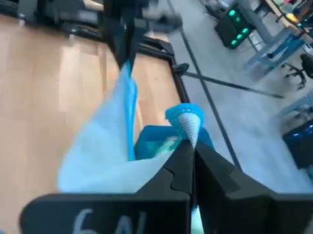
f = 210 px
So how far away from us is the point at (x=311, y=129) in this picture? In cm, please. 245.7 cm
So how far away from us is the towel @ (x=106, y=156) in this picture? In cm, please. 16.9 cm
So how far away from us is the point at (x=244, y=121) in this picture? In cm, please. 241.5 cm
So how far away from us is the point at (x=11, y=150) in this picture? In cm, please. 37.3 cm
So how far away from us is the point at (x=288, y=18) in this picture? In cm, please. 268.7 cm
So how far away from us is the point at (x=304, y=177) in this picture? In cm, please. 243.7 cm
